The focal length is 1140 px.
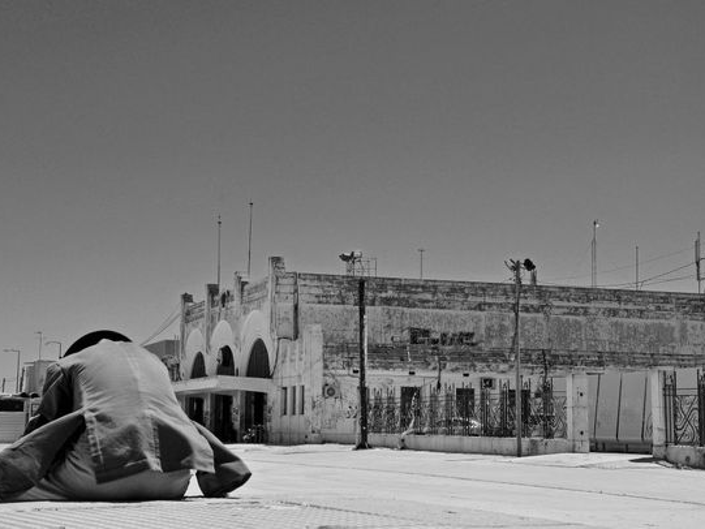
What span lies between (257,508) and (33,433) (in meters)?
1.85

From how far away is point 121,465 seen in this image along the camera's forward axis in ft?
27.5

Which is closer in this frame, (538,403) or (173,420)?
(173,420)

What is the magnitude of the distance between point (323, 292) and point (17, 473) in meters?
40.8

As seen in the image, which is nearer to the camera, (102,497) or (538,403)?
(102,497)

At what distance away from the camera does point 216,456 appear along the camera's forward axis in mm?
9453

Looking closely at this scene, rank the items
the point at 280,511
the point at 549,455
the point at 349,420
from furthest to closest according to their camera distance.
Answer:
the point at 349,420
the point at 549,455
the point at 280,511

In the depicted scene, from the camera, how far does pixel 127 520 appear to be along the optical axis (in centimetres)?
699

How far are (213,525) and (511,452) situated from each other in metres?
24.4

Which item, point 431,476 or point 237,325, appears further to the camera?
point 237,325

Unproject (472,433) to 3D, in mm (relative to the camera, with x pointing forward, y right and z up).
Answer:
(34153, 3587, -5050)

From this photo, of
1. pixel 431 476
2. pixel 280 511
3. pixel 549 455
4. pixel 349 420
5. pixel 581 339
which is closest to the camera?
pixel 280 511

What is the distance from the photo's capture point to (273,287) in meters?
48.5

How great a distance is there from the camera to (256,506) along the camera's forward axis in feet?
27.3

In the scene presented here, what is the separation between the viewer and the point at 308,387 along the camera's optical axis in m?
44.1

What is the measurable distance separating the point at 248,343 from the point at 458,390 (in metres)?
11.6

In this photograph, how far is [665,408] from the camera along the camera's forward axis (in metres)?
24.7

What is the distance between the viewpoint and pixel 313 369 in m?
44.0

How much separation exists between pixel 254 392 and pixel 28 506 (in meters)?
42.4

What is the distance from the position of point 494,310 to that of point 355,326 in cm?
679

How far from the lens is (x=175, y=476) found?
879 cm

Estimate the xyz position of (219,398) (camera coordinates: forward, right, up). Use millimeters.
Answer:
(52300, -6101, -6132)

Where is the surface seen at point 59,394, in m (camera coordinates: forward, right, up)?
(9.01, -2.32, -1.03)
